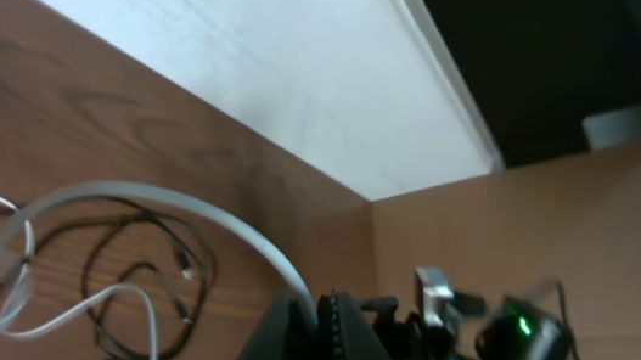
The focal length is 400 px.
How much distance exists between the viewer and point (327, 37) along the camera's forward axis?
0.56 m

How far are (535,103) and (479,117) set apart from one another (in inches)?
5.16

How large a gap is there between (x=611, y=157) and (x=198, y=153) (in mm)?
923

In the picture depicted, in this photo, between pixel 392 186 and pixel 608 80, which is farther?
pixel 392 186

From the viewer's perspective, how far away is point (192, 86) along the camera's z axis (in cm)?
64.3

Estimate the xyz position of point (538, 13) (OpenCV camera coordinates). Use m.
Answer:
(0.345, -0.264, 0.623)

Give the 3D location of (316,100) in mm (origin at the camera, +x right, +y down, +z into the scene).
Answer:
(-7, -142, 703)

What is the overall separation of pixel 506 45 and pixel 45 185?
2.359ft

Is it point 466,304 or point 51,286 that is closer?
point 466,304

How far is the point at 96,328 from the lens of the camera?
441 mm

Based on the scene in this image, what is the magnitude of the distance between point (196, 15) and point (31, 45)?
194mm

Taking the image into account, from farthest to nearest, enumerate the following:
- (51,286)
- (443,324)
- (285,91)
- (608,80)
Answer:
1. (608,80)
2. (285,91)
3. (51,286)
4. (443,324)

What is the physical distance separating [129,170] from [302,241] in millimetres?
414

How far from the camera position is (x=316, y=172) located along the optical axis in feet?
3.19

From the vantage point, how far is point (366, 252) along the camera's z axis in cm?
112.0

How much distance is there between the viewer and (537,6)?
2.000 ft

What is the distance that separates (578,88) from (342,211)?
0.60 m

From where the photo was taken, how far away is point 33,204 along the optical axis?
1.331 ft

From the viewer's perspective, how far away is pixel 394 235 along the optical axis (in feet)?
3.77

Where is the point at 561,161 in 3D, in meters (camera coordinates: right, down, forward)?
(0.594, -0.047, 0.979)

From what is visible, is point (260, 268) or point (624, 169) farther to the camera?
point (624, 169)

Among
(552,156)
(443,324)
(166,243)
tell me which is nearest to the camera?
(443,324)

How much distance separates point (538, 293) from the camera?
930 millimetres
